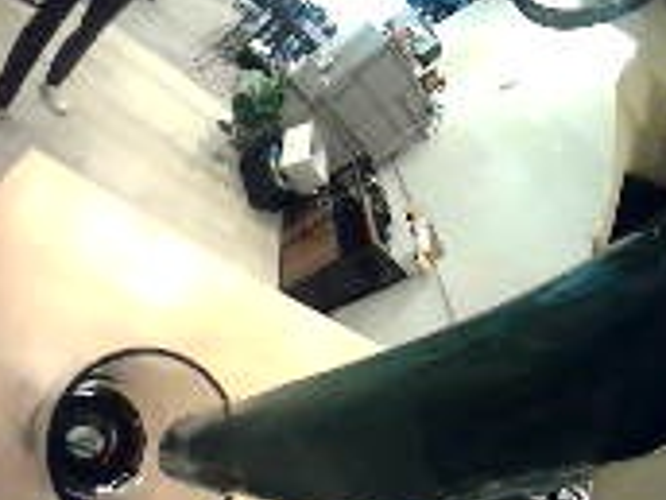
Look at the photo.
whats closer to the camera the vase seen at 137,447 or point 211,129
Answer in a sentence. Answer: The vase seen at 137,447 is closer.
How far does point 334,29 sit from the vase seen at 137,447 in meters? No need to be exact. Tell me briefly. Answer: Roughly 5.0 m in a straight line.
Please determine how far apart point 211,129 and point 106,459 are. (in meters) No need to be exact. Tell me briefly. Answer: Roughly 2.3 m in a straight line.
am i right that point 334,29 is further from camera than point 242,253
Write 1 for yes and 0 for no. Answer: 1
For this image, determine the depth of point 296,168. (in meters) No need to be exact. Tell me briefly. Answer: Roughly 1.8 m from the viewpoint.
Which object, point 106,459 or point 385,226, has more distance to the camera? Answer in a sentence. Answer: The farther one is point 385,226.
